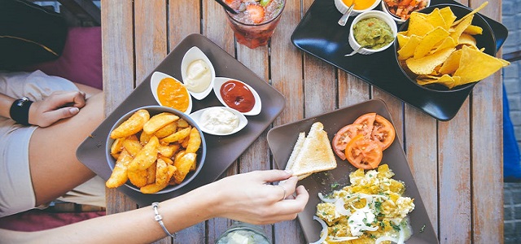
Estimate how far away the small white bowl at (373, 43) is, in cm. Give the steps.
Endpoints: (348, 33), (397, 33)
Real size ≈ 7.4 cm
Apparent size = 397 - 348 = 49 px
Focal length ≈ 580 px
Distance from the camera = focal length × real size / apparent size = 580 × 7.4 / 49 = 87.6 cm
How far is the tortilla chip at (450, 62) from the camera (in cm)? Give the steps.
Endpoints: (461, 50), (440, 75)
Real size ≈ 4.8 cm
Apparent size = √((461 - 440)² + (75 - 50)²) = 33 px
Distance from the camera = focal length × real size / apparent size = 580 × 4.8 / 33 = 84.4 cm
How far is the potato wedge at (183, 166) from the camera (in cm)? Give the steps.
Endpoints: (196, 154), (173, 178)
Real size ≈ 4.9 cm
Apparent size = √((196 - 173)² + (178 - 154)²) = 33 px
Distance from the camera = focal length × real size / apparent size = 580 × 4.9 / 33 = 86.1 cm
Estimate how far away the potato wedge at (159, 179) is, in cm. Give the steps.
Endpoints: (165, 162), (145, 193)
Real size ≈ 5.6 cm
Apparent size = √((165 - 145)² + (193 - 162)²) = 37 px
Distance from the camera = focal length × real size / apparent size = 580 × 5.6 / 37 = 87.8 cm
